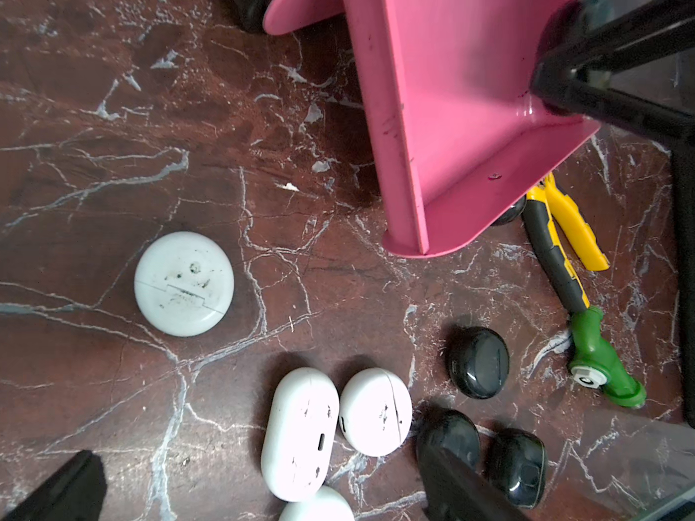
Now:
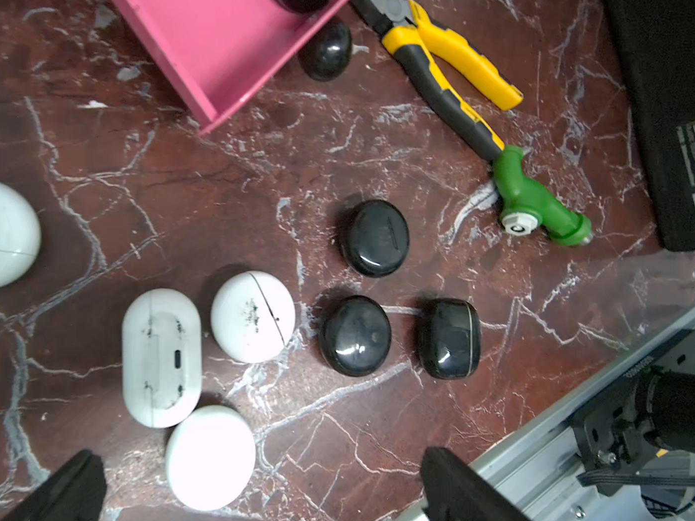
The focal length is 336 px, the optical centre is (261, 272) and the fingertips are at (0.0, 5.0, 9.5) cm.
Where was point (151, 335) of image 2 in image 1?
[306, 415]
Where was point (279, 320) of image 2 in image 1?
[401, 423]
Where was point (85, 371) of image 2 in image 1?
[227, 426]
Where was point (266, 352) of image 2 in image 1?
[384, 450]
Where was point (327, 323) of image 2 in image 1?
[430, 431]
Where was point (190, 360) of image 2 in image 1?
[328, 444]
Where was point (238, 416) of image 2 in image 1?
[347, 504]
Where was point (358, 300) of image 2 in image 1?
[457, 415]
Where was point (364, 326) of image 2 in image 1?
[463, 444]
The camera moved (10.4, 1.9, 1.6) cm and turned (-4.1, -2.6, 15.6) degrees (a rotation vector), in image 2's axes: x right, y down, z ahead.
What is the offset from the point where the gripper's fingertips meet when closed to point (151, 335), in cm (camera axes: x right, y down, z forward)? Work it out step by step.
Match in image 1: (306, 415)
Lens distortion: small
Without the rotation = (306, 415) rotated by (4.1, 2.6, -15.6) degrees = (353, 370)
Parallax in x = 353 - 151 = 202 px
Pixels from centre = 353 - 261 = 92 px
Depth = (focal length * move right - pixels from centre * move ahead) / parallax = (336 * 10.4 - 92 * 1.6) / 202 = (3494.4 - 147.2) / 202 = 3347.2 / 202 = 16.6 cm
Right of the camera ≈ -5.4 cm
Down from the camera ≈ 2.9 cm
From the fingertips = (right, down, depth) - fingertips = (-5.4, 2.9, 16.6) - (0.0, 5.0, 9.5) = (-5.4, -2.1, 7.1) cm
Between the fingers? no
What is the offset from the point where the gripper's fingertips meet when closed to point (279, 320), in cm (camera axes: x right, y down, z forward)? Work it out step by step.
Match in image 1: (401, 423)
Lens distortion: small
Without the rotation = (401, 423) rotated by (4.1, 2.6, -15.6) degrees = (448, 354)
Parallax in x = 448 - 279 = 169 px
Pixels from centre = 448 - 261 = 187 px
Depth = (focal length * move right - pixels from centre * move ahead) / parallax = (336 * 10.4 - 187 * 1.6) / 169 = (3494.4 - 299.2) / 169 = 3195.2 / 169 = 18.9 cm
Right of the camera ≈ 1.0 cm
Down from the camera ≈ 2.5 cm
From the fingertips = (right, down, depth) - fingertips = (1.0, 2.5, 18.9) - (0.0, 5.0, 9.5) = (1.0, -2.5, 9.4) cm
Between the fingers? no
